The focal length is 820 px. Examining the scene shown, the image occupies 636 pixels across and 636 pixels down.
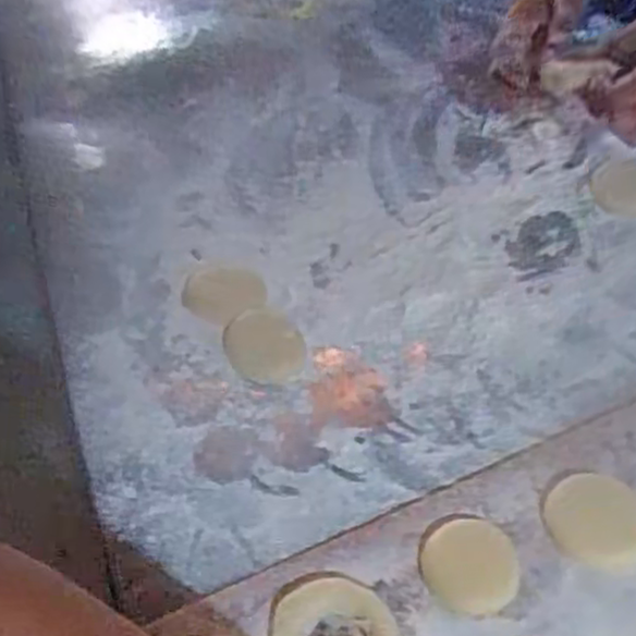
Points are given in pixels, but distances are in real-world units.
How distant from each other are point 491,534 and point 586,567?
0.199 ft

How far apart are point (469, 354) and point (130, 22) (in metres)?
0.571

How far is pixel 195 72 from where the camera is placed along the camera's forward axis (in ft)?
2.842

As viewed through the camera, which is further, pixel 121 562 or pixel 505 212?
pixel 505 212

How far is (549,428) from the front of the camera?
0.589 m

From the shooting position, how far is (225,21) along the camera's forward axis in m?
0.910

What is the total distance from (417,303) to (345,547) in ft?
0.694

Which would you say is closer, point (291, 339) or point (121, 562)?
point (121, 562)

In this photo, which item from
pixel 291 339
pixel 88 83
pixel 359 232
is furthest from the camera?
pixel 88 83

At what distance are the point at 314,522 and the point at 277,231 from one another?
0.881ft

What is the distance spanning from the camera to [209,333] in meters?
0.636

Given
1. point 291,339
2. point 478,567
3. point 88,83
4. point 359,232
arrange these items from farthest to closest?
point 88,83, point 359,232, point 291,339, point 478,567

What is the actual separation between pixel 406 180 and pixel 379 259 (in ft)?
0.333

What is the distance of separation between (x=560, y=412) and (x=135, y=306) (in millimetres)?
337

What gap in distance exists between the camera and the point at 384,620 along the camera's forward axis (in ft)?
1.620

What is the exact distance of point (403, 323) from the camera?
0.643 metres

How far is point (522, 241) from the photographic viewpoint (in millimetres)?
703

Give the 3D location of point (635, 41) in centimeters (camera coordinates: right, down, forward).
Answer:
(24.9, -21.6, 66.2)

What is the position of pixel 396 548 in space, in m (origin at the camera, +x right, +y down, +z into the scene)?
(0.051, 0.149, 0.525)

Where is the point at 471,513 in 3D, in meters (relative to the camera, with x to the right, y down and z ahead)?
(0.101, 0.129, 0.538)

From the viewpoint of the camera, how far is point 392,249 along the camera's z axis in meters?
0.679

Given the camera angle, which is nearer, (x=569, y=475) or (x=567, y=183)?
(x=569, y=475)

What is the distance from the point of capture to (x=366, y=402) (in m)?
0.599
